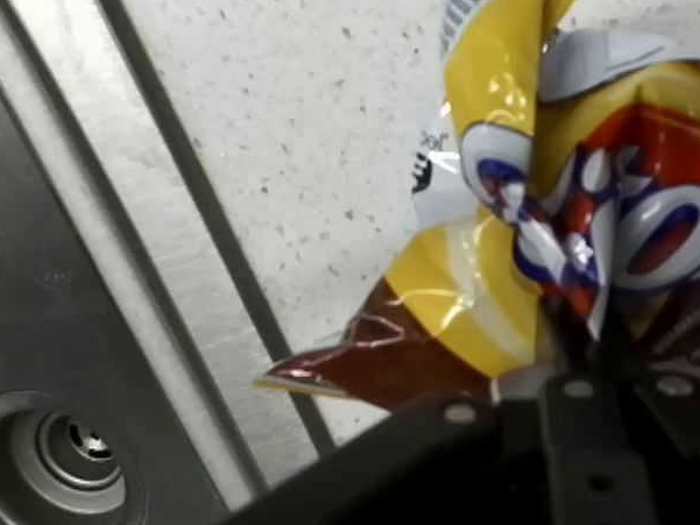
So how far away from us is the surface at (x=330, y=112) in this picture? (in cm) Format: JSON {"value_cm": 25.2}
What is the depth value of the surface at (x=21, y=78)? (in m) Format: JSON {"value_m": 0.268}
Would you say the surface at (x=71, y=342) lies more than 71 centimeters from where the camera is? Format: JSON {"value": false}
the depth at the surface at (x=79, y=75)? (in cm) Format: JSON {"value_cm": 26.1}
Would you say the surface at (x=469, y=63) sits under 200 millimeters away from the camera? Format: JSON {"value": true}
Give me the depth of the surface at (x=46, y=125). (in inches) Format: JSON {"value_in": 10.7}
